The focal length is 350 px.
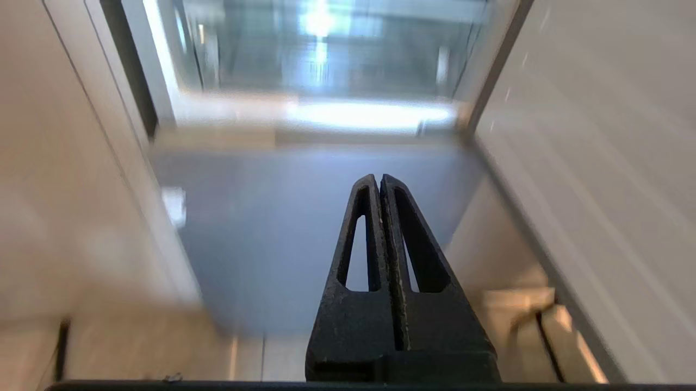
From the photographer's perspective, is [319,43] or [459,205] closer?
[319,43]

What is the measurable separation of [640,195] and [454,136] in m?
0.360

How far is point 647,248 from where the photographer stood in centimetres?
30.9

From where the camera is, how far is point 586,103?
0.369 meters

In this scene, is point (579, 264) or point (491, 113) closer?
point (579, 264)

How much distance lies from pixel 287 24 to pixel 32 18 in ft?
1.105

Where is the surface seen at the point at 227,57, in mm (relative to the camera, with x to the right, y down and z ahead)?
(-188, -216, 546)

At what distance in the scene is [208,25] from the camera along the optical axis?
1.662 feet

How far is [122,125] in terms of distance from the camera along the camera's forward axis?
1.998 ft

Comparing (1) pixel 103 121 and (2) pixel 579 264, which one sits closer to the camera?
(2) pixel 579 264

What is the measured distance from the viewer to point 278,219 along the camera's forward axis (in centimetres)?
70.7

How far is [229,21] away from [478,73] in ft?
1.346

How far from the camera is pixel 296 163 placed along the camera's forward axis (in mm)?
606

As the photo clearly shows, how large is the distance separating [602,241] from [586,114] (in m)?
0.134

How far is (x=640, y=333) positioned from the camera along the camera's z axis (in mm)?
317

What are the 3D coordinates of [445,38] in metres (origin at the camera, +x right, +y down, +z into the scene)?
(0.158, -0.255, 0.565)

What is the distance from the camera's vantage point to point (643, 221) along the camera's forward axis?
0.312m

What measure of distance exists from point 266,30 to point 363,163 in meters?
0.263

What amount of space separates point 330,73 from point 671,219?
0.477 metres

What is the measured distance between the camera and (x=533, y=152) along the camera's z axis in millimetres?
453

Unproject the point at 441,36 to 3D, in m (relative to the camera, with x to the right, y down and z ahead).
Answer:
(0.151, -0.257, 0.563)

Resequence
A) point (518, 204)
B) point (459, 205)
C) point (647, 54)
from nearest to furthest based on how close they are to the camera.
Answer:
point (647, 54) → point (518, 204) → point (459, 205)

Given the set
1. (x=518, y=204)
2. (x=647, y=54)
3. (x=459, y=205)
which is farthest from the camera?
(x=459, y=205)
